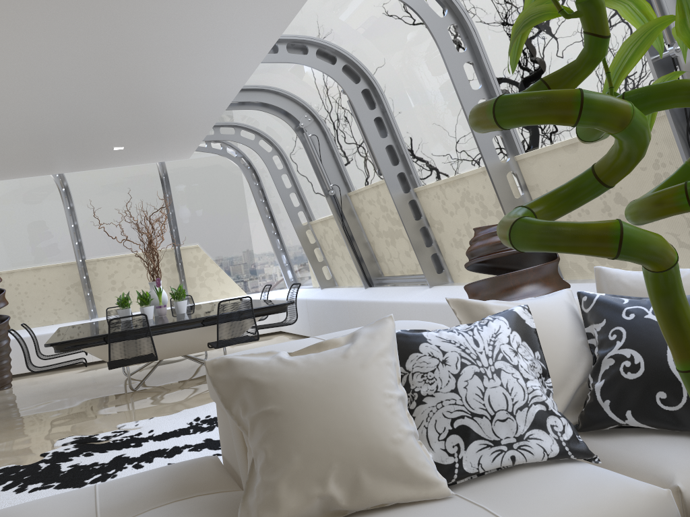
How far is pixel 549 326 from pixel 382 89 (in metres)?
4.19

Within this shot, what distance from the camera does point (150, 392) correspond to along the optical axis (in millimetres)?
6494

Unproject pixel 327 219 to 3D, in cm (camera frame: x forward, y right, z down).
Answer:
(817, -24, -54)

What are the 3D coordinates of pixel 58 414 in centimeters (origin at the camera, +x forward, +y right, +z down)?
(604, -289, 158)

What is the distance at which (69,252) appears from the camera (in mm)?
9894

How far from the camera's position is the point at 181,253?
33.4 feet

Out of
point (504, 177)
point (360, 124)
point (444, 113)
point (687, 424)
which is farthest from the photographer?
point (360, 124)

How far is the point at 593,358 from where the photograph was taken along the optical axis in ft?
6.78

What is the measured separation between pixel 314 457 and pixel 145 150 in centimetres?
697

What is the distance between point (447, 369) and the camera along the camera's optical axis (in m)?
1.80

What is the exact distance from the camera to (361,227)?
738 cm

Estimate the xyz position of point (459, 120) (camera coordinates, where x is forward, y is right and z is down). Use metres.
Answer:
(5.05, 0.97, -1.16)

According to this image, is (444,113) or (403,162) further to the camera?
(403,162)

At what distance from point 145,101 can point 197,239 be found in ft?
15.6

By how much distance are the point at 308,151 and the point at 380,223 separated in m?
1.27

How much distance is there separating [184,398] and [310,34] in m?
3.70

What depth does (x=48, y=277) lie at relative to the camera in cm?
985

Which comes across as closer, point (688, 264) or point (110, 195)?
point (688, 264)

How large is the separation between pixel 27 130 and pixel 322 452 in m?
5.83

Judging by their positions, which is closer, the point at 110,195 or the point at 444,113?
the point at 444,113

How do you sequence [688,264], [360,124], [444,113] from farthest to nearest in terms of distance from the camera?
[360,124]
[444,113]
[688,264]

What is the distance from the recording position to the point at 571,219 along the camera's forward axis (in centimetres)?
435

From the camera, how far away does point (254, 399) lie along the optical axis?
5.54 feet
